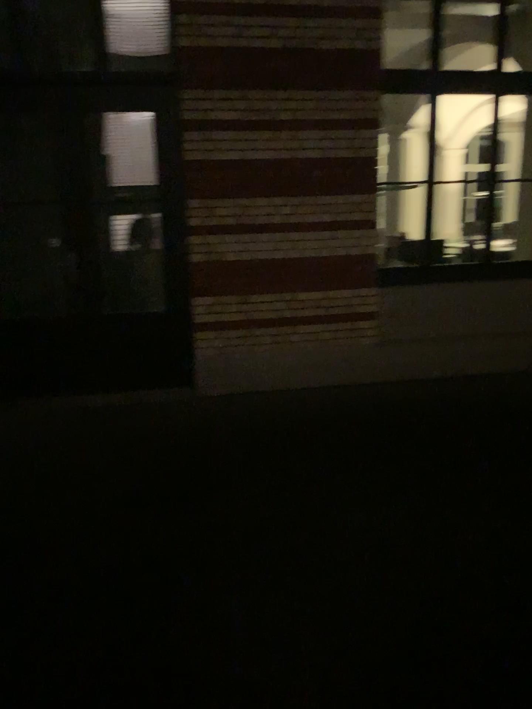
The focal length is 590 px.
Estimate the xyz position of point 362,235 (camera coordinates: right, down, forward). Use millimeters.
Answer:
(805, -913, 4816)

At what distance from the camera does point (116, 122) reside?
453 cm

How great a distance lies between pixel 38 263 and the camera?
4.69 meters

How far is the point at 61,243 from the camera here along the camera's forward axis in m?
4.68

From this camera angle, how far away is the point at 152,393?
4.91 m

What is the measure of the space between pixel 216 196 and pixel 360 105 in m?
1.33

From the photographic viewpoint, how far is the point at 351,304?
4.95m

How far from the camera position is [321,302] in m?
4.91

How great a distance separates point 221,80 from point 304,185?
100cm

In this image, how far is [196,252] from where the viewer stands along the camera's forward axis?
4676 mm

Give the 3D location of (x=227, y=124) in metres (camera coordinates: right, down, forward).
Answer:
(-0.29, -1.69, 4.48)

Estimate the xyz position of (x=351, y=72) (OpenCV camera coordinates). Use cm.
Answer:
(67, -211, 452)

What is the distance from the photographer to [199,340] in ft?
15.8

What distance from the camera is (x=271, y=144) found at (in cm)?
455
